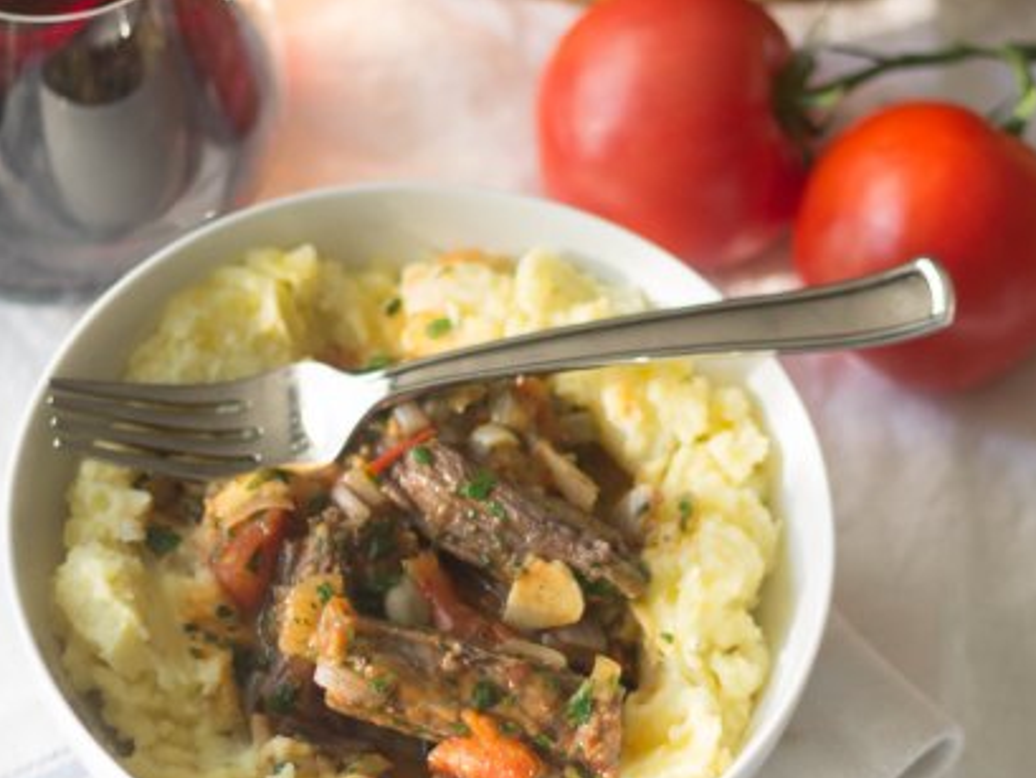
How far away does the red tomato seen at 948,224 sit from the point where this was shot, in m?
0.714 metres
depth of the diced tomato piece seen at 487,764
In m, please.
0.615 metres
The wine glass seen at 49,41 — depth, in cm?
68.2 centimetres
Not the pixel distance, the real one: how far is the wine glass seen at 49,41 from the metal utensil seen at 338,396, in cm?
10.3 centimetres
